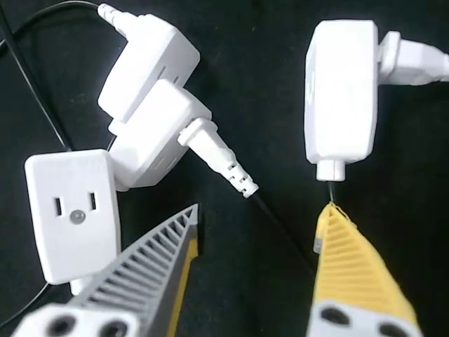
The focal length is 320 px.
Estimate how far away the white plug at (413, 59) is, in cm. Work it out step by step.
True size ≈ 1.6 cm
Edge pixels: (413, 41), (413, 85)
Size in pixels = 85 - 41 = 44 px
Depth = focal length × true size / size in pixels = 320 × 1.6 / 44 = 11.6 cm
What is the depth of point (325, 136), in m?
0.108
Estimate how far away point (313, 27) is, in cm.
14.5
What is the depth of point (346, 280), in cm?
9.1
